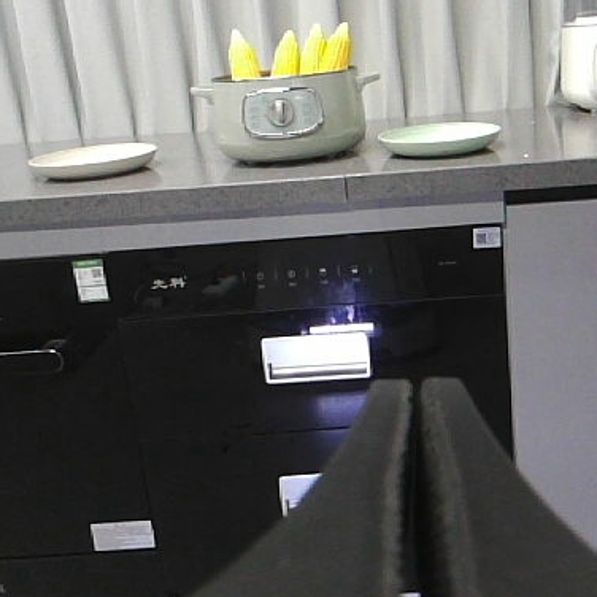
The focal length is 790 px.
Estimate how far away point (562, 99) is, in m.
1.702
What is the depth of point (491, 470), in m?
0.090
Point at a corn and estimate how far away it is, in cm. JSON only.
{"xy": [243, 57], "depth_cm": 132.0}
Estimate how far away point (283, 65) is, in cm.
134.4
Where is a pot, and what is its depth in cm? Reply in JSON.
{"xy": [296, 115], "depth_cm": 118.0}
